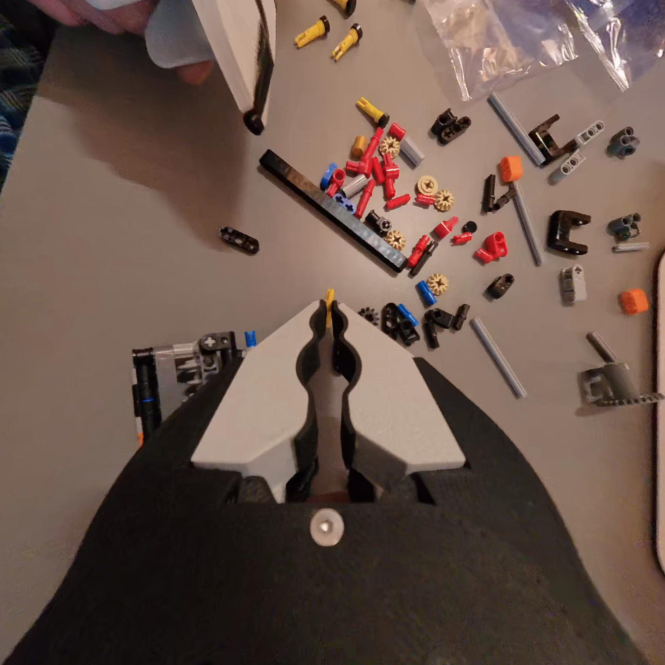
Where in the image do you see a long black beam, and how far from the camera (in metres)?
(332, 209), 0.162 metres

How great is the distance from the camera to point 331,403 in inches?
6.36

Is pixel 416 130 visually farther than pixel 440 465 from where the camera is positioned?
Yes

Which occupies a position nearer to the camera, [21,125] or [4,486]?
[4,486]

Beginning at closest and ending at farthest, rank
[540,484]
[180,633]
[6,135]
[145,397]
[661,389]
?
[180,633] < [540,484] < [145,397] < [6,135] < [661,389]

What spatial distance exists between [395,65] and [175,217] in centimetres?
16.8

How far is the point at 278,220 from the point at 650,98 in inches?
11.07

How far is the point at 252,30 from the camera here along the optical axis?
3.71 inches

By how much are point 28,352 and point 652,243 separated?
1.257ft

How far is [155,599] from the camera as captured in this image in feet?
0.14

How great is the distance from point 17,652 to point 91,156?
0.659 feet

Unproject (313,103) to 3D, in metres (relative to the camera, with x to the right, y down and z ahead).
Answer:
(-0.012, -0.140, 0.172)

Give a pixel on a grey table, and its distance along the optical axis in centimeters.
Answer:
(138, 175), 15.6 centimeters

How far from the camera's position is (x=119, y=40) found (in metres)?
0.16

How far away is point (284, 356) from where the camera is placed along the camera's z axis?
0.310ft

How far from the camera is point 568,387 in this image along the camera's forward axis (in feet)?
0.59

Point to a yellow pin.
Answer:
(329, 296)

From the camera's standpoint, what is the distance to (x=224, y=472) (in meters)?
0.06

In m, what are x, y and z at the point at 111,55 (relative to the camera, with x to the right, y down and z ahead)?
(-0.125, -0.156, 0.158)

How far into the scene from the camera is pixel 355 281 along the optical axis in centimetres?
16.8
